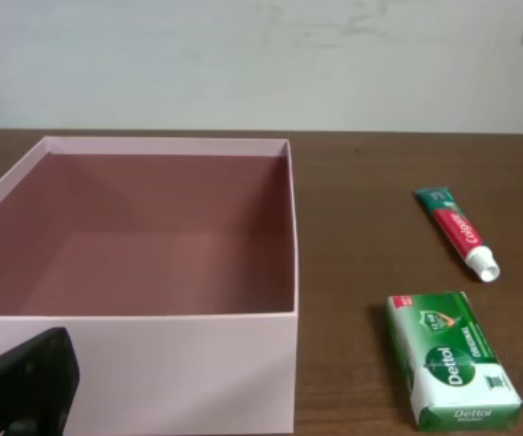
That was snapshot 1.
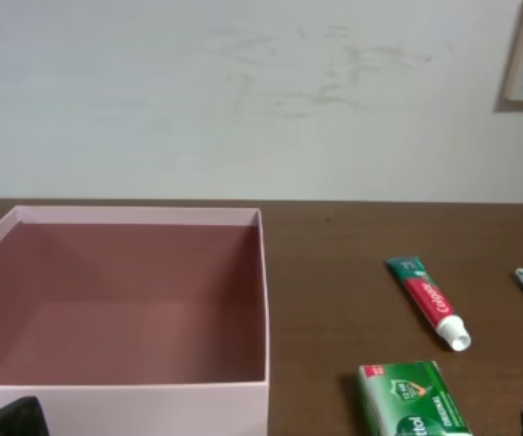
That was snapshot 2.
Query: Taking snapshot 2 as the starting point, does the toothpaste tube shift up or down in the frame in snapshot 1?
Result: Up.
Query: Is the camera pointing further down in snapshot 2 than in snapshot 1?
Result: No.
